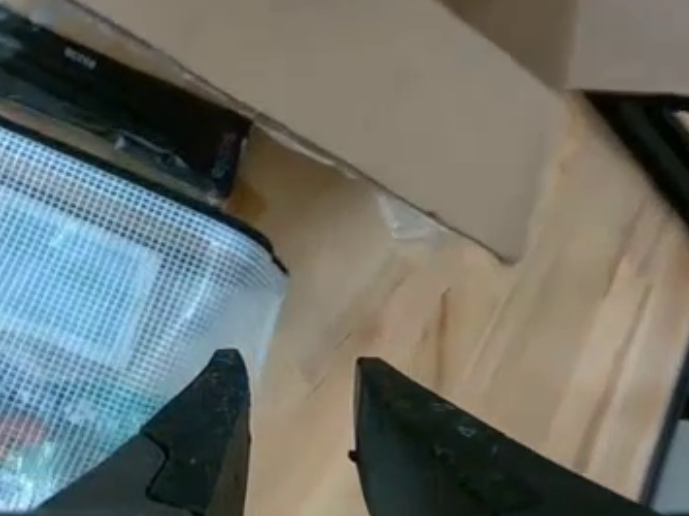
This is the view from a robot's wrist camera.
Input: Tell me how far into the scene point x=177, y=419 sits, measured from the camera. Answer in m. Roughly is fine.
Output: 0.08 m.
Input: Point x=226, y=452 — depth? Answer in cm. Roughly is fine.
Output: 7 cm.
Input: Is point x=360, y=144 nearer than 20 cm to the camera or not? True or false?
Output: False.
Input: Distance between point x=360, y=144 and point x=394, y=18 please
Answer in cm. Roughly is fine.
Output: 8 cm.
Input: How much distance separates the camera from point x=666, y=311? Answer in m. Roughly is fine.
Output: 0.64 m.
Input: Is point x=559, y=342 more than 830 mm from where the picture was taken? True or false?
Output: False.
